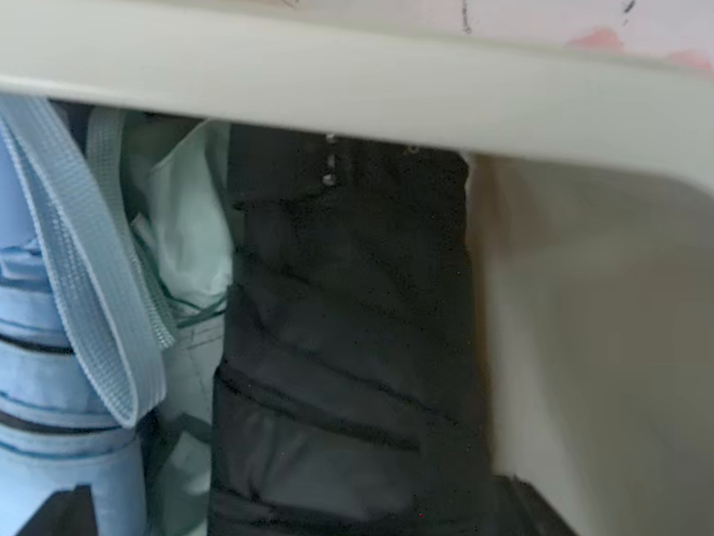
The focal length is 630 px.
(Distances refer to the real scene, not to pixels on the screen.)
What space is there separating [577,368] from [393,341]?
38 millimetres

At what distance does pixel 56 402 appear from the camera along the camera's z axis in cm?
11.4

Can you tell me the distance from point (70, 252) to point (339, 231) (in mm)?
61

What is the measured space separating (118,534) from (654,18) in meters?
0.221

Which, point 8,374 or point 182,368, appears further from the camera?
point 182,368

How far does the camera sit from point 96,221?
113 millimetres

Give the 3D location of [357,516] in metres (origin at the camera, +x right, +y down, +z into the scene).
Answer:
(-0.001, 0.047, 0.139)

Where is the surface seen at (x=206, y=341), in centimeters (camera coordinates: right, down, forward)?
(-4.0, 1.7, 16.6)

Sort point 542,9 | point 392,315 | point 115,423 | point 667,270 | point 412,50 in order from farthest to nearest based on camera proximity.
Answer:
point 542,9
point 392,315
point 115,423
point 667,270
point 412,50

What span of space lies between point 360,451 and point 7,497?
69mm

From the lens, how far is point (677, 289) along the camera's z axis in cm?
10.5

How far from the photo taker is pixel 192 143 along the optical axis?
0.468ft

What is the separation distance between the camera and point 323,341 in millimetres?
144

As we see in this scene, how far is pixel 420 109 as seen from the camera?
0.074 m

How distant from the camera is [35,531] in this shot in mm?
83

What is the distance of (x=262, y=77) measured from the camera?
0.230 feet

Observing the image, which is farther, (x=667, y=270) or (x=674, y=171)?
(x=667, y=270)

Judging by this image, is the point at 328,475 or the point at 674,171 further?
the point at 328,475

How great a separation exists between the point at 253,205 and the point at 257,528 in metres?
0.065

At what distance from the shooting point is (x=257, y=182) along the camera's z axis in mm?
147

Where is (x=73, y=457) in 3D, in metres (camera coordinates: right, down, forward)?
(-0.053, 0.032, 0.117)

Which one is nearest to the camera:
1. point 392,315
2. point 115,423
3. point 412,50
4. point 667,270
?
point 412,50

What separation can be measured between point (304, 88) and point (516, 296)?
10.3cm
